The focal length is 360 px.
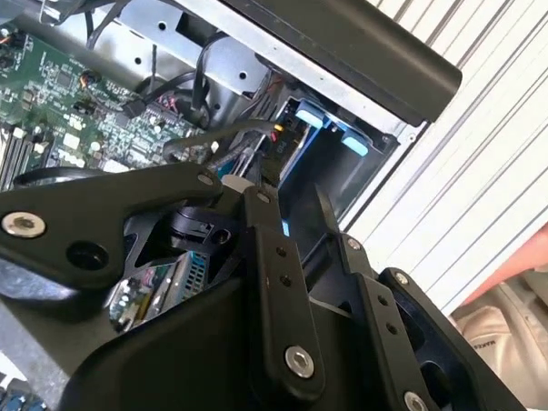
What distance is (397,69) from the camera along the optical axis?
184 millimetres

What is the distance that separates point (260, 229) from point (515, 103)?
37.4cm

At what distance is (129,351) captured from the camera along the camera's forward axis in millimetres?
59

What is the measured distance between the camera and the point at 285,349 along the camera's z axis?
65 millimetres

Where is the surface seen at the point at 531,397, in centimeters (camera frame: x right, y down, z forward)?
(37.6, 28.1, 52.2)

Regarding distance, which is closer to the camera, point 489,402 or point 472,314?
point 489,402

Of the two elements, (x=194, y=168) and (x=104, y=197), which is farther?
(x=194, y=168)

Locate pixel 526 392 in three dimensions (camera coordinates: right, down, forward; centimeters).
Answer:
(37.2, 27.5, 52.5)

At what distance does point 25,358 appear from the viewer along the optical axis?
6.1 centimetres

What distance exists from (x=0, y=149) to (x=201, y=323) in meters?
0.384

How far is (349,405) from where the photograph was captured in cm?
6.8

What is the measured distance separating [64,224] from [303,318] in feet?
0.166

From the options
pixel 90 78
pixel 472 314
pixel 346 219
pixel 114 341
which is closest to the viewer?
pixel 114 341

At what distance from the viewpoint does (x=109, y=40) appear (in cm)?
32.2

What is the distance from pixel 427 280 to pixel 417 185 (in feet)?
0.449

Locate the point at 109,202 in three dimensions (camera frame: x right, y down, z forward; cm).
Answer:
(-3.7, -0.1, 8.1)

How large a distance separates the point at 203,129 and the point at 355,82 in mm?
201

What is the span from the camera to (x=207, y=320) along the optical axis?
72 millimetres

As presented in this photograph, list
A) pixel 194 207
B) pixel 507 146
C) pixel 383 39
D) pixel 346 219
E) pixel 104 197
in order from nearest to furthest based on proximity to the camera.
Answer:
1. pixel 104 197
2. pixel 194 207
3. pixel 383 39
4. pixel 346 219
5. pixel 507 146

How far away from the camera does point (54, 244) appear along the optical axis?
0.210 ft

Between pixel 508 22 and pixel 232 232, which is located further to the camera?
pixel 508 22

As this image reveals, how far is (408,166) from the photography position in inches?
15.23

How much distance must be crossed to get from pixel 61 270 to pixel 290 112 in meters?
0.172
